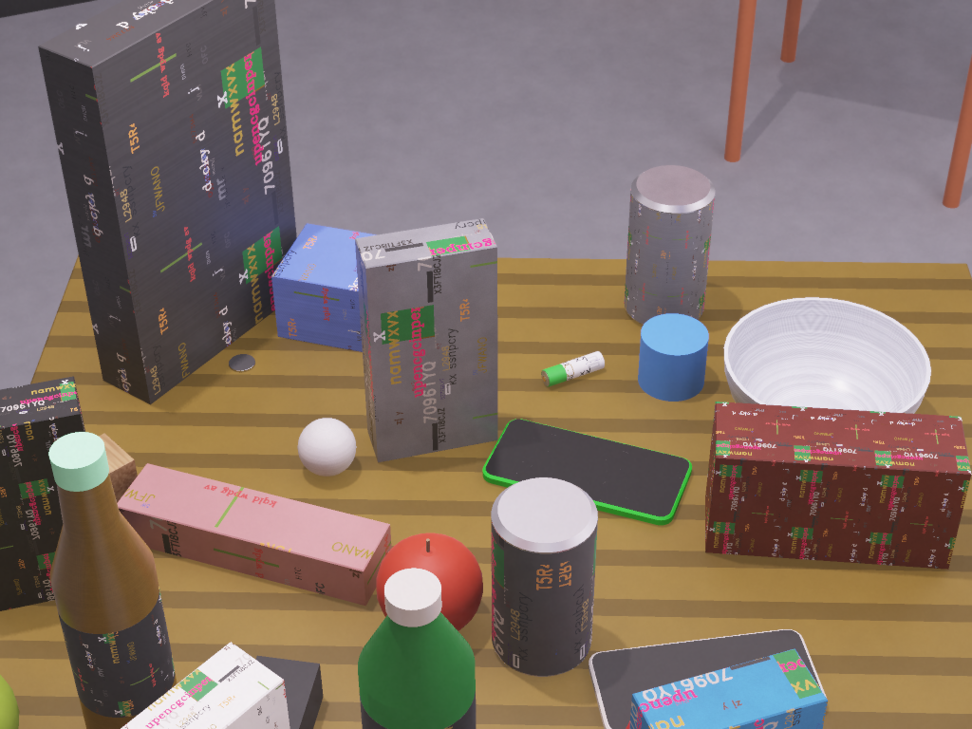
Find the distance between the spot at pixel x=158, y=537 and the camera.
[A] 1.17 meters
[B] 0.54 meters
[A] 1.17 meters
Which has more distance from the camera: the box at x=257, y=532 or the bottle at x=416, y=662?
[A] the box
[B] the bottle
[A] the box
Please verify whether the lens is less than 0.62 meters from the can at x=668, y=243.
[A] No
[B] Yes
[A] No
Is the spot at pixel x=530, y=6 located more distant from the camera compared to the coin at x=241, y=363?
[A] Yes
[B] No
[A] Yes
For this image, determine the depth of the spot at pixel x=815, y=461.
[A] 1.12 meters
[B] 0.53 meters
[A] 1.12 meters
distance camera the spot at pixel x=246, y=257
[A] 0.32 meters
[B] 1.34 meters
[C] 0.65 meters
[B] 1.34 meters
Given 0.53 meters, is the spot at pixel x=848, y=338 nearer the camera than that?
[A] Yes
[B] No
[B] No
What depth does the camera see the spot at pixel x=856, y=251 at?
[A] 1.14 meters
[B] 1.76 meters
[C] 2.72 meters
[C] 2.72 meters
